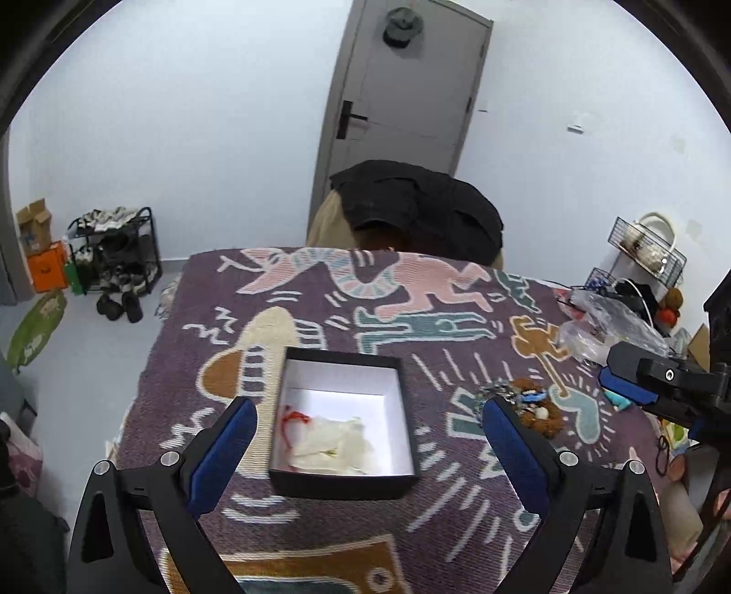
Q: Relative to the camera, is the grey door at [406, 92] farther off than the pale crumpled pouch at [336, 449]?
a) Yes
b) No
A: a) Yes
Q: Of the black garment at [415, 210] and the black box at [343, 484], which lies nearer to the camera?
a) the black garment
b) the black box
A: b) the black box
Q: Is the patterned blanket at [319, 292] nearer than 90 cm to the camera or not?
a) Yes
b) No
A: a) Yes
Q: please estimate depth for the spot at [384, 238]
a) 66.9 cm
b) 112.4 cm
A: a) 66.9 cm
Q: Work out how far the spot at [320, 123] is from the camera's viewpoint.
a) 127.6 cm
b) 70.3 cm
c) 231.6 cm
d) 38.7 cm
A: a) 127.6 cm
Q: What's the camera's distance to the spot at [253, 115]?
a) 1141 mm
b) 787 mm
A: a) 1141 mm
